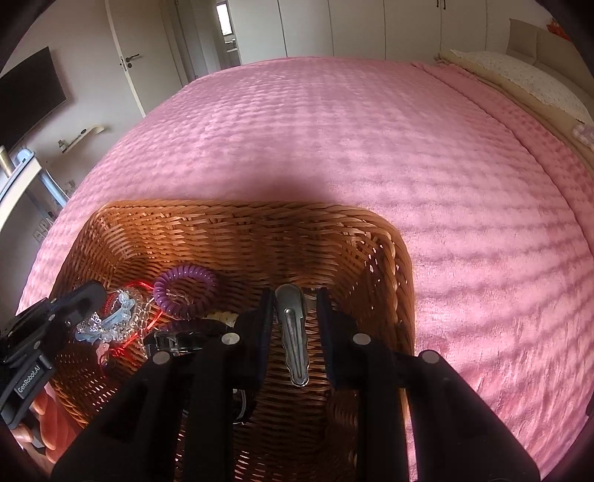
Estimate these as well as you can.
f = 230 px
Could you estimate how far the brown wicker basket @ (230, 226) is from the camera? 15 cm
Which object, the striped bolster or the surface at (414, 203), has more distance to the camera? I don't see the striped bolster anywhere in the frame.
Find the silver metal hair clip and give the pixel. (293, 333)
